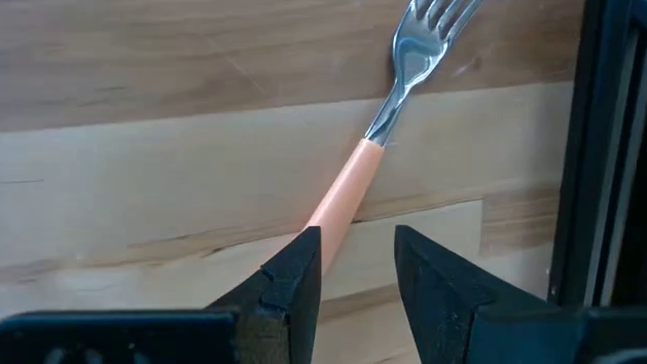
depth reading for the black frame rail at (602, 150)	0.166 meters
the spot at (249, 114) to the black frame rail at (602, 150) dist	0.175 meters
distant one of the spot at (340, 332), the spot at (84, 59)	The spot at (340, 332)
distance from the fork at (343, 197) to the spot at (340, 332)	0.075 meters
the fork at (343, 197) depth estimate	0.148 meters
